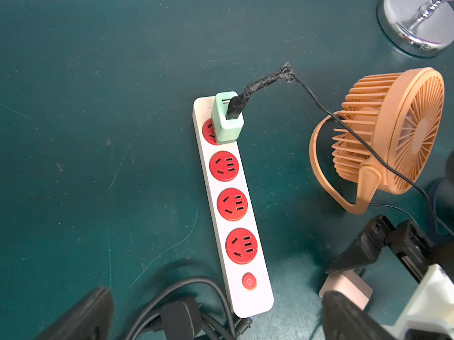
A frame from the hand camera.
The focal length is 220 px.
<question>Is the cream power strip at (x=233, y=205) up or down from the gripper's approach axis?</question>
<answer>Down.</answer>
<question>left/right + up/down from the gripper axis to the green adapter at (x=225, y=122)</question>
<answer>Right: 0.8 cm, up: 3.2 cm.</answer>
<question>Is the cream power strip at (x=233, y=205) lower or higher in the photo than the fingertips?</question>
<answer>Higher.</answer>
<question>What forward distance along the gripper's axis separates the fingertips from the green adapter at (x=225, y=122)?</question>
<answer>Roughly 16.8 cm.</answer>
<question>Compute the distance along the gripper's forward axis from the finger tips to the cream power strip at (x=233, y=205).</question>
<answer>Roughly 15.0 cm.</answer>
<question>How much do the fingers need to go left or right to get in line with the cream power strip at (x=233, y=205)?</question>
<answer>Right: 1.8 cm.</answer>
